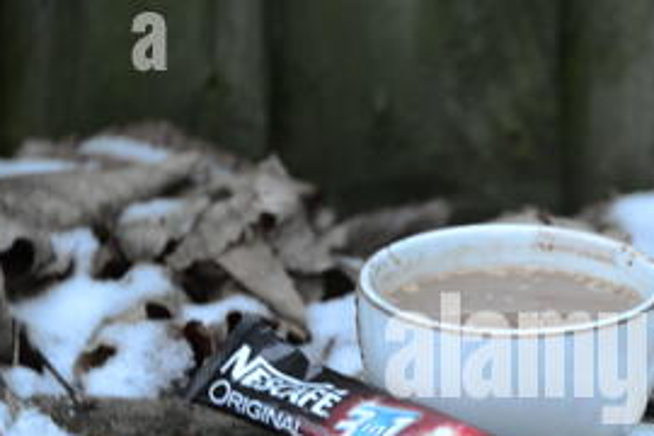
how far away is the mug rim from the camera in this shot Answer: 86.0 cm
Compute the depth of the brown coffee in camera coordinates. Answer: 83.7 cm
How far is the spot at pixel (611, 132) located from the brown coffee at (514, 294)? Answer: 28.5 cm
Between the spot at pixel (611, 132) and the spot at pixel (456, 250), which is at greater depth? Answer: the spot at pixel (611, 132)
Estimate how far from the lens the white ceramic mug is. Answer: 77.5 cm
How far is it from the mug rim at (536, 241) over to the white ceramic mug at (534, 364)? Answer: 9.6 cm
